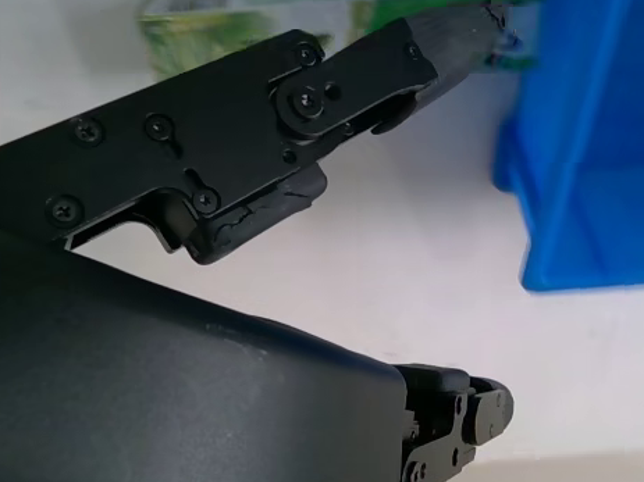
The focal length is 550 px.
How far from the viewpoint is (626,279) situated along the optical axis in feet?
0.747

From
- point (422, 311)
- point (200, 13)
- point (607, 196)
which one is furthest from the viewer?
point (422, 311)

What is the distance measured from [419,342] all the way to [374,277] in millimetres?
73

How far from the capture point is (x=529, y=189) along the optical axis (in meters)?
0.227

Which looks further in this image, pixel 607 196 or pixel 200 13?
pixel 607 196

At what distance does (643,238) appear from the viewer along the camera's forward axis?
238mm

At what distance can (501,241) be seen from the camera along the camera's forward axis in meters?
0.307

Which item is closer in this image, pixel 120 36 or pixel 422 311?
pixel 120 36

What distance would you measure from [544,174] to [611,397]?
12.03 inches

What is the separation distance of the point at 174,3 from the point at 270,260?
15.3cm

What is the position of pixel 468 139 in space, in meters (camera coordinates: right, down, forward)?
(0.071, -0.049, 0.261)

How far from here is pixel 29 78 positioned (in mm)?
243

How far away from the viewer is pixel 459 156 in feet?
0.877

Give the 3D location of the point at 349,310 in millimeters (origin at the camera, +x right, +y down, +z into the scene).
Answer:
(18, 44, 351)

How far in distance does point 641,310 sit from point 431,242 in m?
0.161

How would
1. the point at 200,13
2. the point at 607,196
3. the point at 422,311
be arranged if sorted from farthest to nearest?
the point at 422,311 > the point at 607,196 > the point at 200,13

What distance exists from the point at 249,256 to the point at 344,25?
0.525 feet

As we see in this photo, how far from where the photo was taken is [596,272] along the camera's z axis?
0.230 m

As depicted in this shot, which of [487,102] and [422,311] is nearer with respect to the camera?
[487,102]

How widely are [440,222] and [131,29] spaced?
17.7 centimetres

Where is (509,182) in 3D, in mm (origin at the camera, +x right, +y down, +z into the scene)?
(94, -29, 266)

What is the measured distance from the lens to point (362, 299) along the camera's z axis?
0.344 metres

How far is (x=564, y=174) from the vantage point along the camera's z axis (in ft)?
0.606
